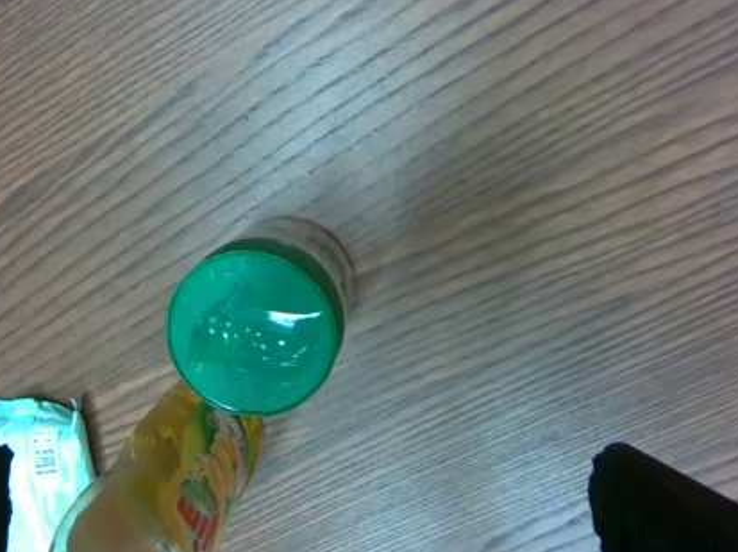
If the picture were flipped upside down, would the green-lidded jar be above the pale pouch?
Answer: no
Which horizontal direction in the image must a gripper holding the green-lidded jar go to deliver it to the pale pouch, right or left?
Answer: left
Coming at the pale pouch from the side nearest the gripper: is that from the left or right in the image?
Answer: right
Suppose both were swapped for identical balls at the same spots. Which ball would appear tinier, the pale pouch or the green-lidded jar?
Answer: the pale pouch
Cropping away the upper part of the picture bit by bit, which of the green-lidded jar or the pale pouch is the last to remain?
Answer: the pale pouch
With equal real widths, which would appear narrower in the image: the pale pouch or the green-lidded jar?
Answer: the pale pouch
